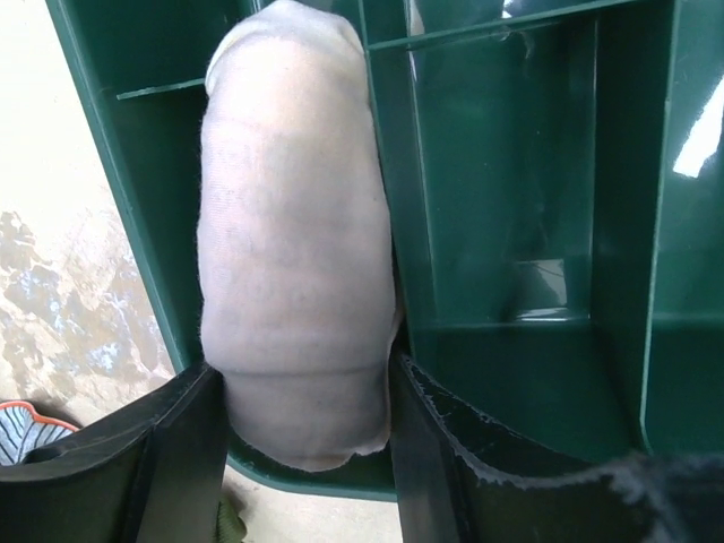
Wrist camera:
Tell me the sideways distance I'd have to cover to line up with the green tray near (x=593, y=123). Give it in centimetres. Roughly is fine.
right: 9 cm
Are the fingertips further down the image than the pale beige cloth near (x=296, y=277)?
yes
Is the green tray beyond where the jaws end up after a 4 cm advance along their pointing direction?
yes
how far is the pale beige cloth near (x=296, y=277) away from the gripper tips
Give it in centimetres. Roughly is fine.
around 4 cm
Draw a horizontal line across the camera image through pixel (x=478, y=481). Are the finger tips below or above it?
above
